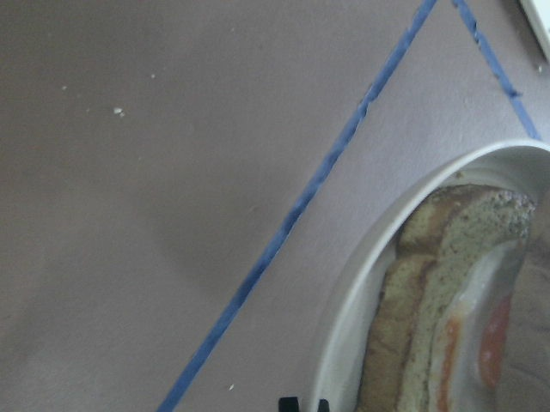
What depth would a depth sensor at the camera report for the spot at pixel (64, 172)? Answer in a sentence.

The spot at pixel (64, 172) sits about 191 millimetres away.

how far behind the spot at pixel (146, 227), depth-wise, is the spot at pixel (420, 89)? Tell me briefly.

Roughly 73 millimetres farther from the camera.

How far off is the spot at pixel (21, 323) from whoever took this picture? Tell me briefly.

196 millimetres or so.

How far does the spot at pixel (94, 33) lie from the point of view of this shot? Tell me briefly.

184 millimetres or so.

Looking at this photo, what's the depth of the spot at pixel (201, 26)? Answer in a sentence.

I'd say 206 millimetres.

